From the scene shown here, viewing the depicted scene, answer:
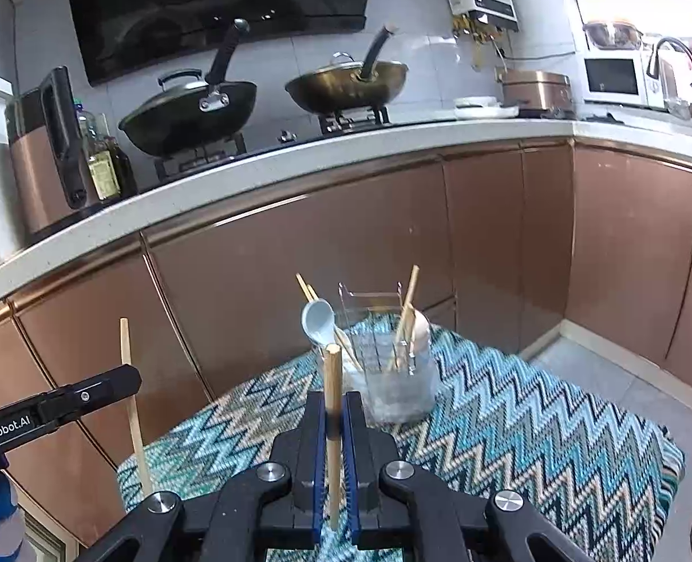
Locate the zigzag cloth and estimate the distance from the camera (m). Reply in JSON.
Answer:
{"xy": [509, 430], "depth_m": 0.381}

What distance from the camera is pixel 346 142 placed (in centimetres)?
55.6

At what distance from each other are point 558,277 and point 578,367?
0.331 metres

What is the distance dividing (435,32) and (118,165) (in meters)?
1.289

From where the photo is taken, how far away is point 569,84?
1.118 meters

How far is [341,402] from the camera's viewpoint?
0.107m

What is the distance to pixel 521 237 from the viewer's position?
86.7cm

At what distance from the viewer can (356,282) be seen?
0.654 m

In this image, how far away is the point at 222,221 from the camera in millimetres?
505

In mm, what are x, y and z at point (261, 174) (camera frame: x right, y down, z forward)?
(-125, -163, 507)

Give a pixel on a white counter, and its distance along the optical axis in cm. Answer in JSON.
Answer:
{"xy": [279, 160], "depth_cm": 51.4}

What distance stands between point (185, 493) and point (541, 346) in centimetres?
119.0

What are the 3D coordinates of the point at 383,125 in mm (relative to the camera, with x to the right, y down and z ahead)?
(91, -371, 776)

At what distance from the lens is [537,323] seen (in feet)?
3.437

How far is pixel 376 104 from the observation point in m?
0.821

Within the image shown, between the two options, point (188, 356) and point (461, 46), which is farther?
point (461, 46)

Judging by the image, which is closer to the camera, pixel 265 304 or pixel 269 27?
pixel 265 304

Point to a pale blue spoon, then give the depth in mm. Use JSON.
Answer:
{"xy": [316, 324], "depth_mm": 422}

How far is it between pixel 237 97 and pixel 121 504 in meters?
0.902

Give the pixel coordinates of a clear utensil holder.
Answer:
(397,372)

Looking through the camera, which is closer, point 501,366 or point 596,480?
point 596,480
